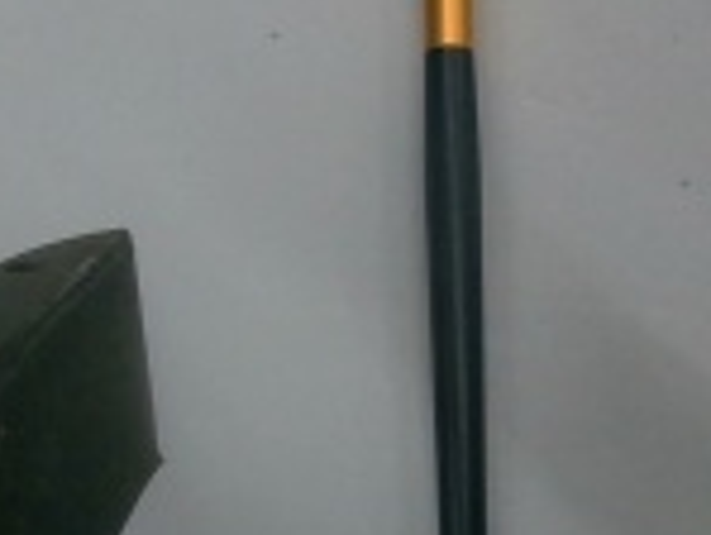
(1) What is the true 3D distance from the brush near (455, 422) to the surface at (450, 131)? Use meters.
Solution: I'd say 0.042 meters.
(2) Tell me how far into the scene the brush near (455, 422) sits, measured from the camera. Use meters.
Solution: About 0.144 meters from the camera.
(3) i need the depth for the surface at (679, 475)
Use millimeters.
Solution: Roughly 140 millimeters.
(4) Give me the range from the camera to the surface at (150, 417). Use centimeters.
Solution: I'd say 10.4 centimeters.
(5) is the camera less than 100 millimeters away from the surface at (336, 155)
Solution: No.
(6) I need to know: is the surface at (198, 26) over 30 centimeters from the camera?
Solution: No.
